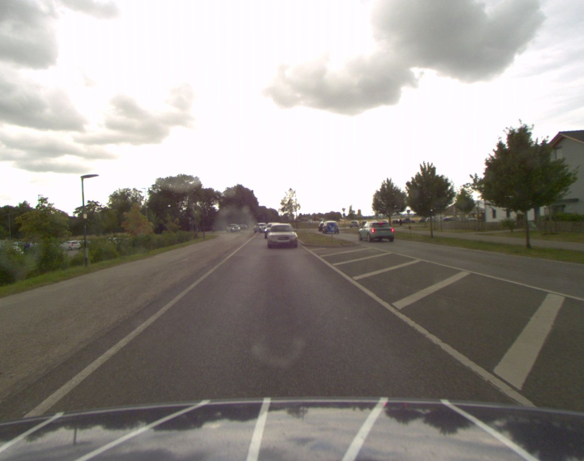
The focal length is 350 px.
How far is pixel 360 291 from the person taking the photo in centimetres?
808

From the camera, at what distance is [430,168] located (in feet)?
107

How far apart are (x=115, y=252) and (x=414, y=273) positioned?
19343 mm

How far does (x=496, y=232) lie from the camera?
35357mm

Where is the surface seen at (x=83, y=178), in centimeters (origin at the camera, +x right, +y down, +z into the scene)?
(-890, -220, 1404)

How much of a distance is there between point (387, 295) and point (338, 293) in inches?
40.7

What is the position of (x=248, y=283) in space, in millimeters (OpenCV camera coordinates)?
(-1222, 1429, 9255)

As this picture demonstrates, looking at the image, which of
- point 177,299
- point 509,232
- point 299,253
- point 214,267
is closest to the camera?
point 177,299

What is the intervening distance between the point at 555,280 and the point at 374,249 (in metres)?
10.7

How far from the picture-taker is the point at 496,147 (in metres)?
20.3

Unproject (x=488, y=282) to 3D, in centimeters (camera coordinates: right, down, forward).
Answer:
(494, 132, 920)

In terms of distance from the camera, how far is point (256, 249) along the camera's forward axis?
20.4 metres

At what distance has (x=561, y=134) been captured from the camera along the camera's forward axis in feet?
114

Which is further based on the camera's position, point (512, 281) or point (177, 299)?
point (512, 281)

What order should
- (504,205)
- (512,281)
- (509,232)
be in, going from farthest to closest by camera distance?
(509,232), (504,205), (512,281)

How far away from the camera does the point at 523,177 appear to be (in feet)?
62.6

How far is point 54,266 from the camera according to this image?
52.4 ft

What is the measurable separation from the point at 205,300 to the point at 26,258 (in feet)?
37.9

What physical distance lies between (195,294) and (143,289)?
2.22 meters

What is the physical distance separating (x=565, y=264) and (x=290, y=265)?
30.6 ft

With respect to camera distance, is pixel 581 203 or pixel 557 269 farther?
pixel 581 203

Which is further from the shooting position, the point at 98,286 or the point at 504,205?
the point at 504,205

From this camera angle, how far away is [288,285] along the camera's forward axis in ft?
29.1
